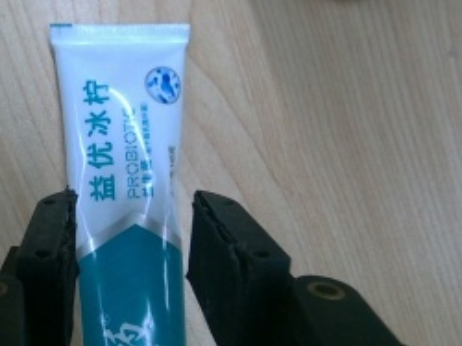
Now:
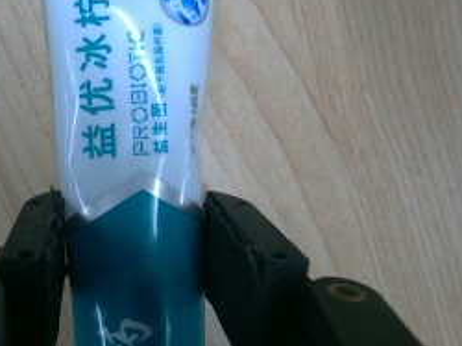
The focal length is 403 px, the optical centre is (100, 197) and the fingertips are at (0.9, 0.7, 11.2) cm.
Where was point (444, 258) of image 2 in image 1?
[366, 276]
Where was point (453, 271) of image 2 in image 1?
[373, 286]
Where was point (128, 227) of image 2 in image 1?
[124, 253]
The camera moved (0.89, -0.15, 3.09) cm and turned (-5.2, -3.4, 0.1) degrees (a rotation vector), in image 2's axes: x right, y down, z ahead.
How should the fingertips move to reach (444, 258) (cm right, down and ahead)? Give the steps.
Match in image 1: (366, 276)
Lens distortion: small
Corrected for the turn = (366, 276) rotated by (5.2, 3.4, -0.1) degrees = (398, 241)
Disparity in x = 398 − 444 = -46 px
Pixels from centre = 398 − 100 = 298 px
Depth = (focal length × move right − pixels from centre × move ahead) ÷ disparity = (403 × 0.89 − 298 × 3.09) ÷ (-46) = (358.67 − 920.82) ÷ (-46) = -562.15 ÷ (-46) = 12.2 cm
Right of the camera = (x − centre x) × depth ÷ focal length = (444 − 100) × 12.2 ÷ 403 = 10.4 cm
Down from the camera = (y − centre y) × depth ÷ focal length = (258 − 197) × 12.2 ÷ 403 = 1.8 cm
Offset = (right, down, depth) − fingertips = (10.4, 1.8, 12.2) − (0.9, 0.7, 11.2) = (9.5, 1.1, 1.0) cm
Between the fingers? no
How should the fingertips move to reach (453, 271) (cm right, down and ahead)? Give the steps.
Match in image 1: (373, 286)
Lens distortion: small
Corrected for the turn = (373, 286) rotated by (5.2, 3.4, -0.1) degrees = (405, 251)
Disparity in x = 405 − 453 = -48 px
Pixels from centre = 405 − 100 = 305 px
Depth = (focal length × move right − pixels from centre × move ahead) ÷ disparity = (403 × 0.89 − 305 × 3.09) ÷ (-48) = (358.67 − 942.45) ÷ (-48) = -583.78 ÷ (-48) = 12.2 cm
Right of the camera = (x − centre x) × depth ÷ focal length = (453 − 100) × 12.2 ÷ 403 = 10.7 cm
Down from the camera = (y − centre y) × depth ÷ focal length = (271 − 197) × 12.2 ÷ 403 = 2.2 cm
Offset = (right, down, depth) − fingertips = (10.7, 2.2, 12.2) − (0.9, 0.7, 11.2) = (9.8, 1.5, 1.0) cm
Between the fingers? no
